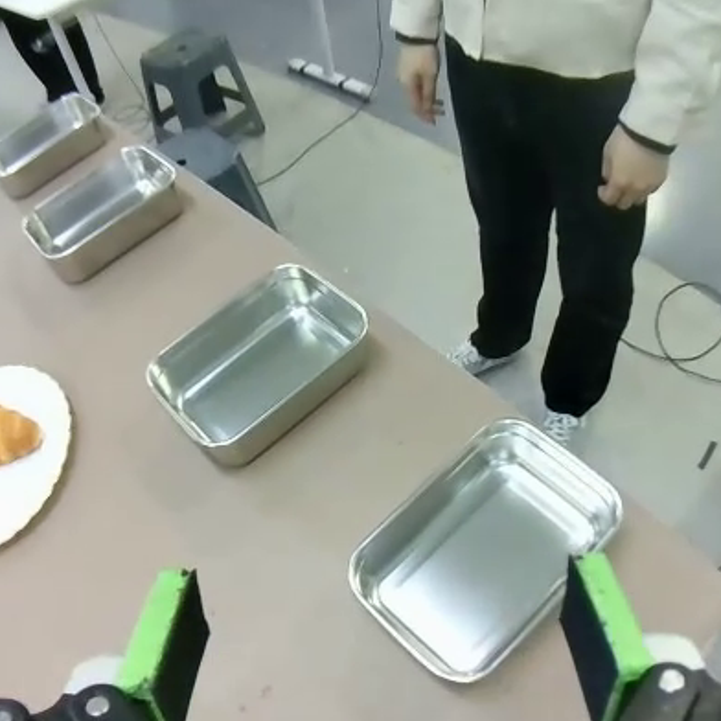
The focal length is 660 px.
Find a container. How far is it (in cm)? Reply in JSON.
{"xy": [276, 354], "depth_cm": 63.4}
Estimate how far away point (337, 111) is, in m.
2.448
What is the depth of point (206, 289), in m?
0.700
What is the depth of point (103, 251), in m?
0.723
